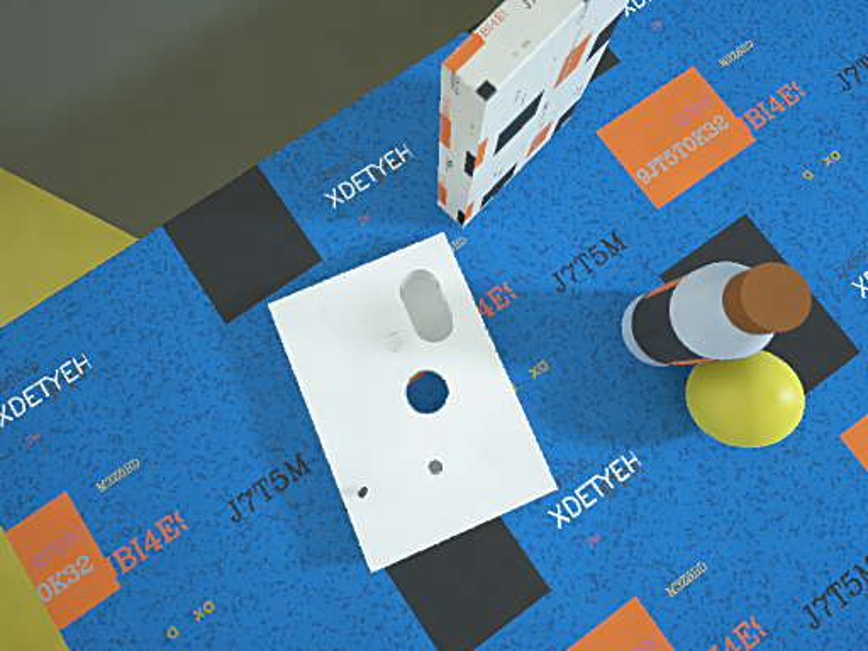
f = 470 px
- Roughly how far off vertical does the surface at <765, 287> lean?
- 90°
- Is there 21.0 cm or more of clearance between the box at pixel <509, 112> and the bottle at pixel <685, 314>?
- no
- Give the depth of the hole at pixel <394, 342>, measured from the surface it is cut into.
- 0.3 cm
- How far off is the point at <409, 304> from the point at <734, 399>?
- 19.0 cm
